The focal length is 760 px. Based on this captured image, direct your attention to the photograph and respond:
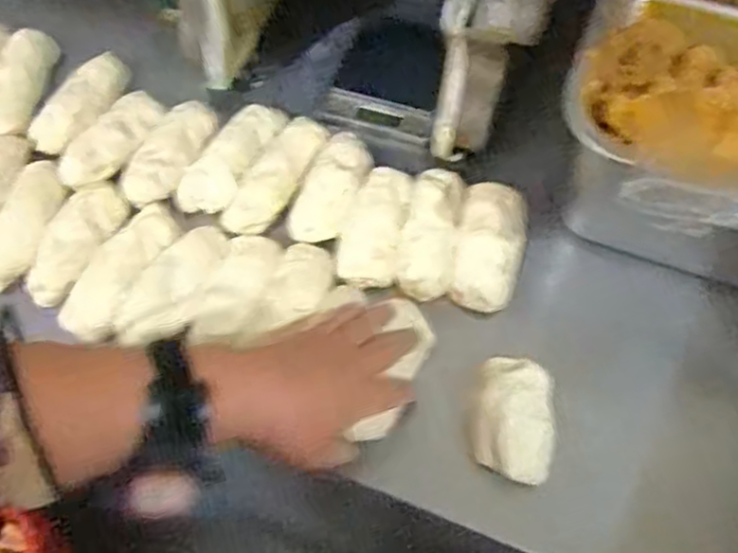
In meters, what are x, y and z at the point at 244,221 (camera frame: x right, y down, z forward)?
(-0.104, -0.047, 0.639)

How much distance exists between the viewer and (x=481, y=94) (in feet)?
1.918

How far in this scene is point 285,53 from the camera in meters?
0.741

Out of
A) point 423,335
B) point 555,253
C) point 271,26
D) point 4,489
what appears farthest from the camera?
point 271,26

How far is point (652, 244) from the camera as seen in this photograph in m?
0.622

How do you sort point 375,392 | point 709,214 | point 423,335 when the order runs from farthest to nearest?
point 423,335 → point 375,392 → point 709,214

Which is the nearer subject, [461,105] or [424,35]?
[461,105]

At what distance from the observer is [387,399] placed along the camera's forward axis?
0.528m

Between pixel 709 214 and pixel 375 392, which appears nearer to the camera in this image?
pixel 709 214

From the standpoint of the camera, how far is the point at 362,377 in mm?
514

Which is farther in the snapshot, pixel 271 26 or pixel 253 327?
pixel 271 26

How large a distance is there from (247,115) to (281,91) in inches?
3.28

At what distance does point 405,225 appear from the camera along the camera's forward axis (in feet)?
1.982

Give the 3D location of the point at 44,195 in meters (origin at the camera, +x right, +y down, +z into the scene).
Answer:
(-0.272, -0.068, 0.640)

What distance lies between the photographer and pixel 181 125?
2.178 ft

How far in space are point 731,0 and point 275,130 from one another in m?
0.459

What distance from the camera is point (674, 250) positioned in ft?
2.026

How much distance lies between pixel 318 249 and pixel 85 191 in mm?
206

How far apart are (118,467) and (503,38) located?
37.1 centimetres

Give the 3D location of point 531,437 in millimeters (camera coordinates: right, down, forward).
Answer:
(114, 112, 530)

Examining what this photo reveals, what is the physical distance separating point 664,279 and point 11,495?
0.497m

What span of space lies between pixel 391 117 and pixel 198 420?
14.09 inches

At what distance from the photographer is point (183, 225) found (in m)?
0.643
